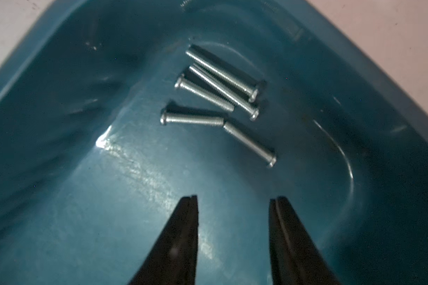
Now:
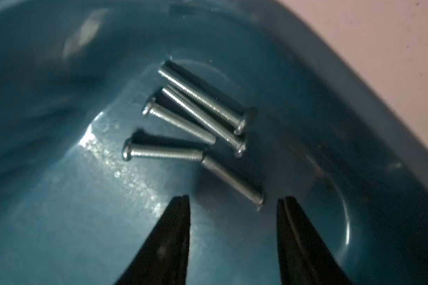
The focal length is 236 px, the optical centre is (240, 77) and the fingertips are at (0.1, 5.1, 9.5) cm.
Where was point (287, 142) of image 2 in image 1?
[294, 109]
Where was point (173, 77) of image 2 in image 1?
[198, 56]
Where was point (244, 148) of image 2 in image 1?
[258, 113]
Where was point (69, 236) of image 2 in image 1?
[111, 197]
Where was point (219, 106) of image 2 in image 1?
[236, 79]
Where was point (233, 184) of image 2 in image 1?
[249, 146]
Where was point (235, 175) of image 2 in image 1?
[250, 138]
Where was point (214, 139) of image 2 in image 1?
[232, 107]
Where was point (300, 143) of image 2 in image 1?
[306, 109]
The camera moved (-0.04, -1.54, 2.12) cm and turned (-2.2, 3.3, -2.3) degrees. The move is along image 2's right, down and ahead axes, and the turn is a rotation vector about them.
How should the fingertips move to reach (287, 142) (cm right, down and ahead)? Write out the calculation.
Match in image 1: (294, 109)
Lens distortion: small
With the camera's turn undone = (294, 109) rotated by (2.2, -3.3, 2.3) degrees = (279, 101)
Disparity in y = 101 - 142 = -41 px
Pixels from centre = 101 - 77 = 24 px
Depth = (focal length * move down - pixels from centre * move ahead) / disparity = (236 * (-1.54) - 24 * 2.12) / (-41) = (-363.44 - 50.88) / (-41) = -414.32 / (-41) = 10.1 cm
Right of the camera: about 2.0 cm
Down from the camera: about 2.6 cm
From the fingertips = (right, down, depth) - fingertips = (2.0, 2.6, 10.1) - (0.1, 5.1, 9.5) = (1.9, -2.5, 0.6) cm
Between the fingers? no
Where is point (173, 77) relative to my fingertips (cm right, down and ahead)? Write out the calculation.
Match in image 1: (198, 56)
Lens distortion: small
With the camera's turn undone = (198, 56) rotated by (2.2, -3.3, 2.3) degrees = (185, 45)
Disparity in y = 45 - 77 = -32 px
Pixels from centre = 45 - 77 = -32 px
Depth = (focal length * move down - pixels from centre * move ahead) / disparity = (236 * (-1.54) - (-32) * 2.12) / (-32) = (-363.44 - (-67.84)) / (-32) = -295.6 / (-32) = 9.2 cm
Right of the camera = (x - centre x) * depth / focal length = (173 - 240) * 9.2 / 236 = -2.6 cm
Down from the camera = (y - centre y) * depth / focal length = (77 - 77) * 9.2 / 236 = 0.0 cm
From the fingertips = (right, down, depth) - fingertips = (-2.6, 0.0, 9.2) - (0.1, 5.1, 9.5) = (-2.7, -5.1, -0.3) cm
Between the fingers? no
